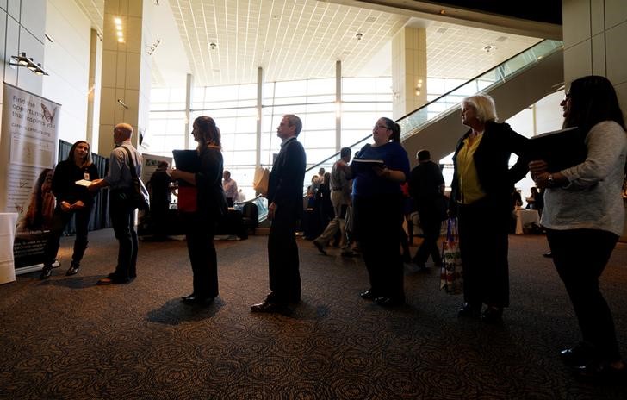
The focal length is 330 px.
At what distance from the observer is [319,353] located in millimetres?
1736

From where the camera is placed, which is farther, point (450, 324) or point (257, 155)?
point (257, 155)

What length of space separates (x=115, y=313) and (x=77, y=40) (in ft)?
42.2

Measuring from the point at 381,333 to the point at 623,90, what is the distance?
628cm

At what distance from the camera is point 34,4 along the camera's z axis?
4629 millimetres

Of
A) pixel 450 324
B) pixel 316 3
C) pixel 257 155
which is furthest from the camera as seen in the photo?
pixel 257 155

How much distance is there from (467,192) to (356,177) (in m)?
0.87

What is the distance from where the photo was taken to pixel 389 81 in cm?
1822

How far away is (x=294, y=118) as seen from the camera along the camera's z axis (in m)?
2.62

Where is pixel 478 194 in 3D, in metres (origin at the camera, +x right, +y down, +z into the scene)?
(1.12, -0.04, 2.22)

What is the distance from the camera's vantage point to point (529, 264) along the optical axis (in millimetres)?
4492

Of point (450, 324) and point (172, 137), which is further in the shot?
point (172, 137)

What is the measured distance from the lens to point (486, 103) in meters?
2.27

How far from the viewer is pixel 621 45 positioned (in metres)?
5.37

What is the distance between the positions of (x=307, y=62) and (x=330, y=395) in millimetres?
16857

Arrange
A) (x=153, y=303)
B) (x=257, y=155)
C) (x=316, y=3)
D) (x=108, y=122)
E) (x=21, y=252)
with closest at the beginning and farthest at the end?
(x=153, y=303), (x=21, y=252), (x=108, y=122), (x=316, y=3), (x=257, y=155)

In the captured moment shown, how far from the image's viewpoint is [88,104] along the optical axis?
489 inches

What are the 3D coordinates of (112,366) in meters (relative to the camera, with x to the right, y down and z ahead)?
(-0.96, 0.80, 1.57)

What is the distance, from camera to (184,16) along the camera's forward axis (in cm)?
1208

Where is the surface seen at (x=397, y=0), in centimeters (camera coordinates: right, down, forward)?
(241, -572, 941)

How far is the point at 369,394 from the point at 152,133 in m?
20.6

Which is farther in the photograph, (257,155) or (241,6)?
(257,155)

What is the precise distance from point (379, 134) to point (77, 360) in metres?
2.44
